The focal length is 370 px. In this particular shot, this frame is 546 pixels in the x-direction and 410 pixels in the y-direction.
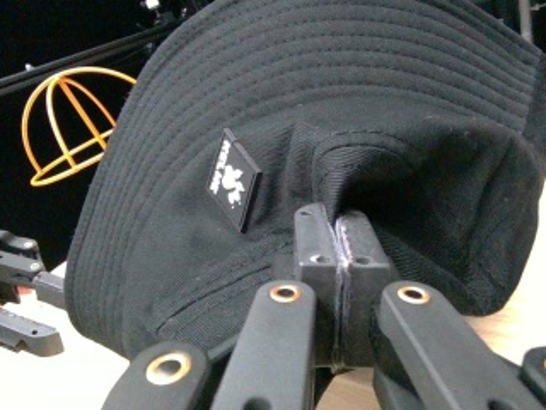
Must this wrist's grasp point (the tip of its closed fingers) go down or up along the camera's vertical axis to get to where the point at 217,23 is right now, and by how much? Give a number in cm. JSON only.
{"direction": "up", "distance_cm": 8.8}

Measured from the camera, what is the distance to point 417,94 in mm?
131

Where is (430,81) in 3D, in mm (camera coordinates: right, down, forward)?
(58, -45, 133)

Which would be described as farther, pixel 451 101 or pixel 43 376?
pixel 43 376

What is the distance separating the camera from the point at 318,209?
0.362ft

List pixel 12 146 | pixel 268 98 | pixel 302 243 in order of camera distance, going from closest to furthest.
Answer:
pixel 302 243 < pixel 268 98 < pixel 12 146

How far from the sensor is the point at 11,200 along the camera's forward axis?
3.715ft

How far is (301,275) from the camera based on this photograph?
0.263ft

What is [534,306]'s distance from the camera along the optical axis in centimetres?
23.3

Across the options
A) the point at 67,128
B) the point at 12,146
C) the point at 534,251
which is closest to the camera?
the point at 534,251

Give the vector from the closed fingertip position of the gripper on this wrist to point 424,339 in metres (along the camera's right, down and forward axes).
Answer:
(0.010, 0.013, -0.054)

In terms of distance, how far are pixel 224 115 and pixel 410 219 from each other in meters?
0.083

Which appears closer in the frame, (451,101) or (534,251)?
(451,101)

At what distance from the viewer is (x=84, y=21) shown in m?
1.190

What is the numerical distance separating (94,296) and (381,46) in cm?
17.6

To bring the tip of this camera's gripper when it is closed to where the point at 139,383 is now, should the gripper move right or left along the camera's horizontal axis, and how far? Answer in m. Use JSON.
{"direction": "left", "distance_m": 0.033}

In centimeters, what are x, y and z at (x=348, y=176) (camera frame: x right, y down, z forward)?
(2.1, -0.8, 10.2)

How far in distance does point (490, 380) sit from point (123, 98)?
4.907ft

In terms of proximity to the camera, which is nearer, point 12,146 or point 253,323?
point 253,323

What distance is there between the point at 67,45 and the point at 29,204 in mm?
502

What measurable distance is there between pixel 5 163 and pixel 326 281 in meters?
1.316

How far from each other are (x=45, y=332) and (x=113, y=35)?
50.39 inches

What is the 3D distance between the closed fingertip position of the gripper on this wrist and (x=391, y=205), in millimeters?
28

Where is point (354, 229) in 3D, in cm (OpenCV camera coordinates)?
(2.0, 0.6, 9.2)

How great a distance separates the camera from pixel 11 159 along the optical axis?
1.126m

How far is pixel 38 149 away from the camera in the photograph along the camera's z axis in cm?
117.9

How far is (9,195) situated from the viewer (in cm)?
112.7
